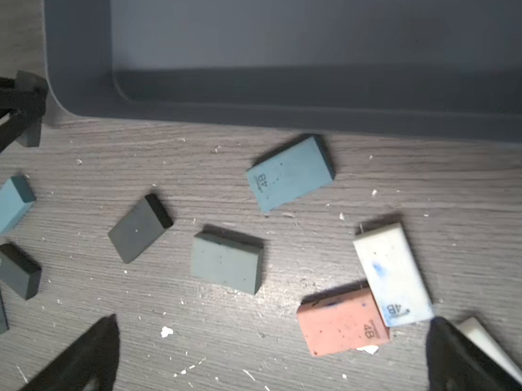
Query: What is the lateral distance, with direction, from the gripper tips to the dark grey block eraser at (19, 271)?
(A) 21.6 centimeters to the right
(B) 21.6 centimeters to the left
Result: B
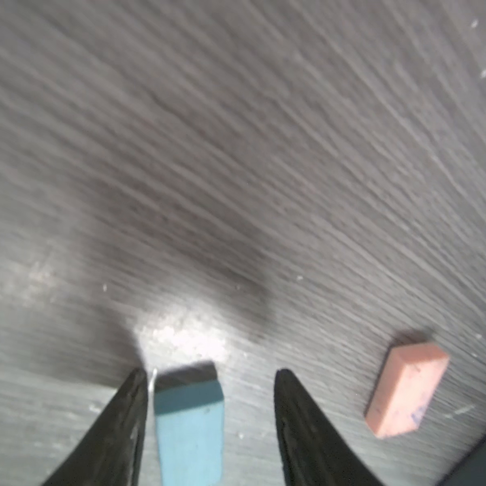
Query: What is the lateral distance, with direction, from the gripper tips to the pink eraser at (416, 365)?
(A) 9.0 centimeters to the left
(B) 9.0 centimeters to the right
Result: B
